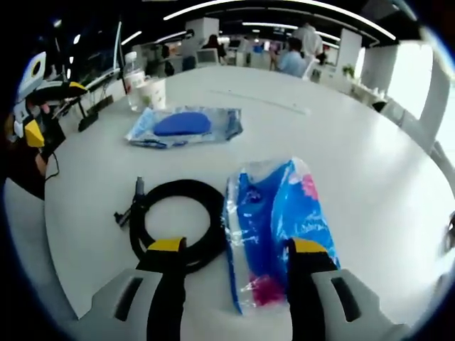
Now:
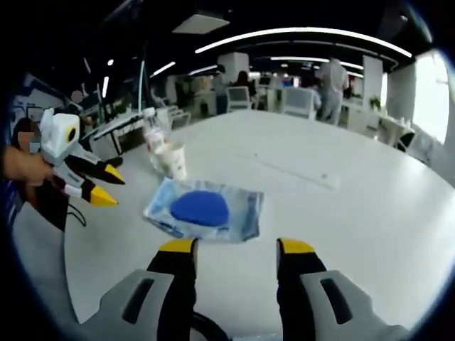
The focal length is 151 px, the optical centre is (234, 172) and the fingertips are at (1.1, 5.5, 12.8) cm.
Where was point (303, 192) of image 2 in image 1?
[276, 113]
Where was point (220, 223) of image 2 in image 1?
[203, 131]
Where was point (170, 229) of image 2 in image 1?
[154, 143]
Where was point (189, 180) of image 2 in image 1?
[169, 108]
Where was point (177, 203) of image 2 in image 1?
[159, 124]
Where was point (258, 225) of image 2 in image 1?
[240, 125]
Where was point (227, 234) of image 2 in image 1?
[212, 136]
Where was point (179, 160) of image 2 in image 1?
[160, 92]
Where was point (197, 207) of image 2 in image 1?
[180, 123]
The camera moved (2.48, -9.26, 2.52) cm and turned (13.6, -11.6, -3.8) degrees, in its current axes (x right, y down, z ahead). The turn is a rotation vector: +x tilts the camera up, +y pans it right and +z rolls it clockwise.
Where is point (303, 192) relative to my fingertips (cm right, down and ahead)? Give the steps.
Same point in image 1: (276, 113)
Lens distortion: too large to triangulate
Estimated depth ~ 28.1 cm
Right of the camera ~ 13.9 cm
Down from the camera ~ 4.0 cm
Offset = (right, down, depth) - fingertips = (13.9, 4.0, 28.1) - (1.1, 5.5, 12.8) = (12.8, -1.5, 15.3) cm
If I closed now, would that point be between the fingertips? no
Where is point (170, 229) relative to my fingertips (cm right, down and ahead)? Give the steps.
Same point in image 1: (154, 143)
Lens distortion: too large to triangulate
Estimated depth ~ 22.1 cm
Right of the camera ~ -10.6 cm
Down from the camera ~ 9.3 cm
Offset = (right, down, depth) - fingertips = (-10.6, 9.3, 22.1) - (1.1, 5.5, 12.8) = (-11.7, 3.8, 9.3) cm
If I closed now, would that point be between the fingertips? no
